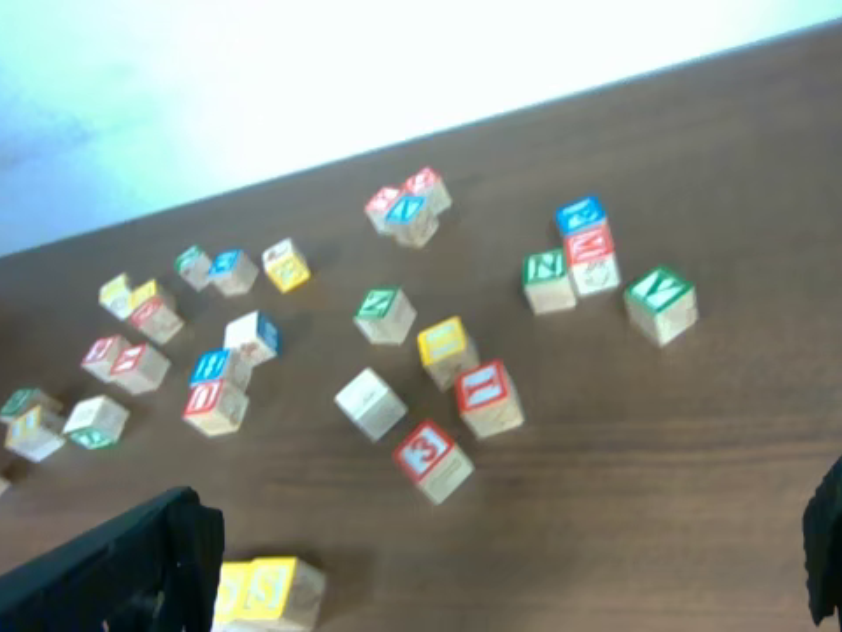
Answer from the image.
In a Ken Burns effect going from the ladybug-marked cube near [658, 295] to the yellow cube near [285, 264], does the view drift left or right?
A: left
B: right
A: left
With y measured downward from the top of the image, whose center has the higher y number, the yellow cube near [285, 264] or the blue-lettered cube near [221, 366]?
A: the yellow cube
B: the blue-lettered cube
B: the blue-lettered cube
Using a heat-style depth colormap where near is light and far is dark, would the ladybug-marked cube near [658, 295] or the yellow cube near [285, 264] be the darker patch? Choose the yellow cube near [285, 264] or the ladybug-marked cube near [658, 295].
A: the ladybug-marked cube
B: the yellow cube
B: the yellow cube
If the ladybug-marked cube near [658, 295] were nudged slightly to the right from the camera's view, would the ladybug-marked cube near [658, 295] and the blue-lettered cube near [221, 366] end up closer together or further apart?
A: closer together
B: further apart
B: further apart
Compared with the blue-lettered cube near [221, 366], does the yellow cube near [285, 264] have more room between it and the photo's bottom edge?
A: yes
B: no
A: yes
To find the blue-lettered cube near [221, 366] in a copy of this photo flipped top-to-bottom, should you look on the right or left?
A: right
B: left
B: left
